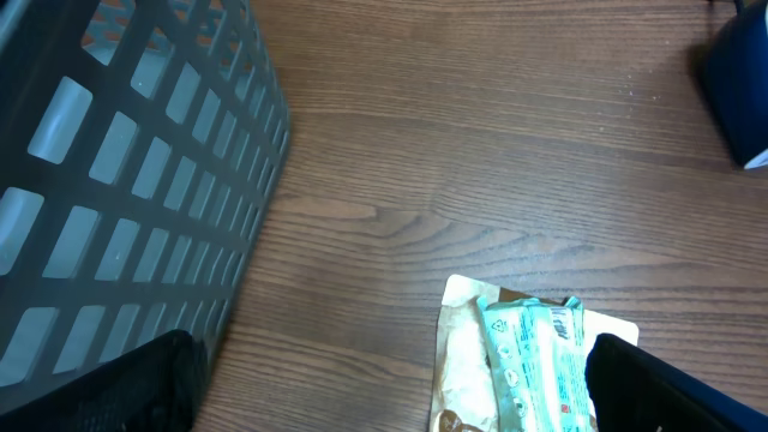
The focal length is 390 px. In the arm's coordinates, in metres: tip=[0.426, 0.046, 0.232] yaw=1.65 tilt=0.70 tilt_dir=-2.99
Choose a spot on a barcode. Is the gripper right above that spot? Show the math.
Barcode: at (558, 312)
Spot straight below the gripper: (401, 326)
Offset right in the picture ≈ 0.118 m
Offset up in the picture ≈ 0.012 m
Picture right, in the arm's axes = (cos(yaw), sin(yaw)) = (cos(1.65), sin(1.65)) = (-0.079, 0.997)
Picture up, in the arm's axes = (-sin(yaw), cos(yaw)) = (-0.997, -0.079)
Move = offset right × picture right + offset up × picture up = 0.118 × (-0.079, 0.997) + 0.012 × (-0.997, -0.079) = (-0.021, 0.117) m
Target = tip + move = (0.426, 0.046) + (-0.021, 0.117) = (0.405, 0.163) m
Length of the move = √((-0.021)² + 0.117²) = 0.119 m
Lined up (within 0.02 m)? 0.119 ≥ 0.02, so no
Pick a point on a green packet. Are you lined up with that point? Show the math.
Green packet: at (534, 330)
Spot straight below the gripper: (401, 326)
Offset right in the picture ≈ 0.097 m
Offset up in the picture ≈ -0.001 m
Picture right, in the arm's axes = (cos(yaw), sin(yaw)) = (cos(1.65), sin(1.65)) = (-0.079, 0.997)
Picture up, in the arm's axes = (-sin(yaw), cos(yaw)) = (-0.997, -0.079)
Move = offset right × picture right + offset up × picture up = 0.097 × (-0.079, 0.997) + (-0.001) × (-0.997, -0.079) = (-0.007, 0.097) m
Target = tip + move = (0.426, 0.046) + (-0.007, 0.097) = (0.419, 0.143) m
Length of the move = √((-0.007)² + 0.097²) = 0.097 m
Lined up (within 0.02 m)? 0.097 ≥ 0.02, so no
